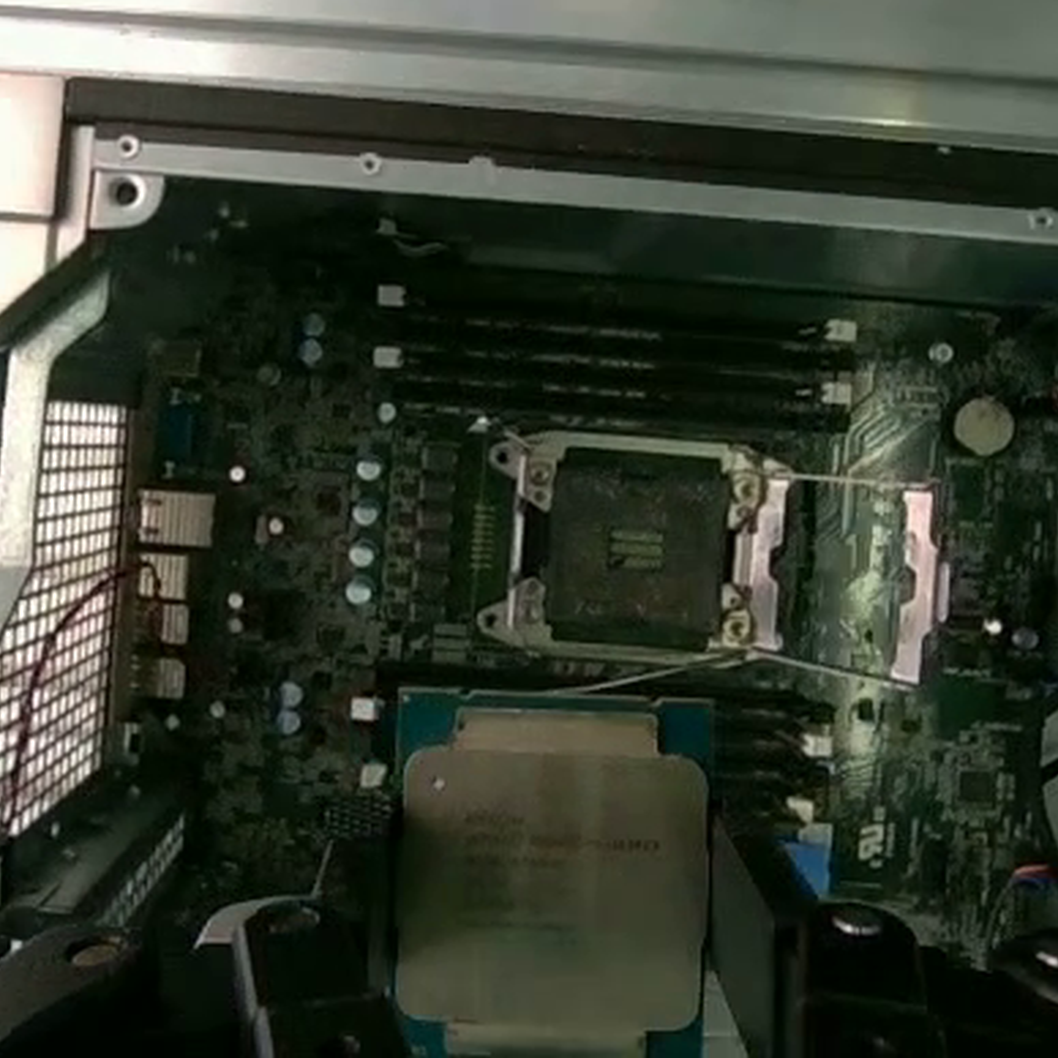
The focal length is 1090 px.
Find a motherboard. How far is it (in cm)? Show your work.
Location: (432, 470)
Edges: (145, 565), (1043, 622)
Size in the image = sqrt((1043 - 145)^2 + (622 - 565)^2) = 900 px
True size ≈ 29.7 cm
Distance from the camera = focal length * true size / size in the image = 1090 * 29.7 / 900 = 36.0 cm
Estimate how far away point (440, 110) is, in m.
0.22
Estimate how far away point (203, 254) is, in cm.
30.3
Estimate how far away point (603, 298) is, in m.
0.37
